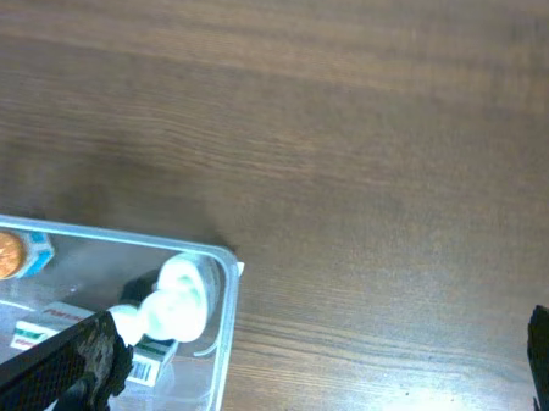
sideways offset of the small box near [48, 321] from fingertips:
0.22 m to the left.
the small box near [48, 321] observed depth:
0.33 m.
